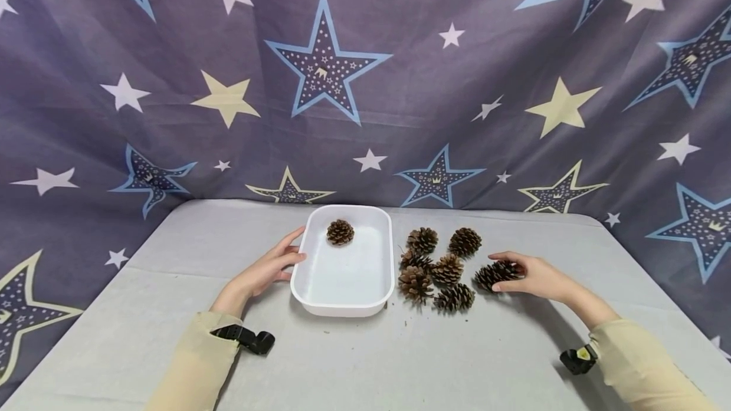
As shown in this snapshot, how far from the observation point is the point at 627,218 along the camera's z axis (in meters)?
0.631

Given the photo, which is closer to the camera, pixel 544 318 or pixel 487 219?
pixel 544 318

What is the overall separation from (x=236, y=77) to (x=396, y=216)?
43.7 cm

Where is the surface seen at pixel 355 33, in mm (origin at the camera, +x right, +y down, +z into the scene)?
(-15, -274, 406)

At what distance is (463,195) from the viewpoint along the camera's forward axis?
0.660 metres

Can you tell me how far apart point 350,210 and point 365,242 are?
8.3 centimetres

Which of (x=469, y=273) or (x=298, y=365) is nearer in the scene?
(x=298, y=365)

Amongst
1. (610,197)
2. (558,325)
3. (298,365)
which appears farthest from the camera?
(610,197)

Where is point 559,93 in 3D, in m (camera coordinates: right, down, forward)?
(0.345, -0.220, 0.496)

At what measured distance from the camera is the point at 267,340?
0.415 m

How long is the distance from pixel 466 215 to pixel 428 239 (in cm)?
17.6

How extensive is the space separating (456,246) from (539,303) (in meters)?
0.172

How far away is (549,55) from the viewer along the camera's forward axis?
0.431m

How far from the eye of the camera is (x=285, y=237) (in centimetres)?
50.9

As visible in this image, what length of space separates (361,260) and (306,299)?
138 millimetres

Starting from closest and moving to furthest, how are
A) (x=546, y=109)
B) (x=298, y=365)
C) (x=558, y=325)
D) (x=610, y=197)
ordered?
(x=298, y=365) → (x=558, y=325) → (x=546, y=109) → (x=610, y=197)

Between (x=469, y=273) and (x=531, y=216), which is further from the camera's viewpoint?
(x=531, y=216)

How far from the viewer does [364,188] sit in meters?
0.637

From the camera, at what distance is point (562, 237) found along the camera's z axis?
0.605 metres

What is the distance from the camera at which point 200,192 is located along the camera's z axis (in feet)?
2.253

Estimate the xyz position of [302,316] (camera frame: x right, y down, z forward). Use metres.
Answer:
(-0.101, 0.198, 0.464)

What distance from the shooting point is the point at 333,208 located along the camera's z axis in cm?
59.9

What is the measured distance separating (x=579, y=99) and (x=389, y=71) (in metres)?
0.340
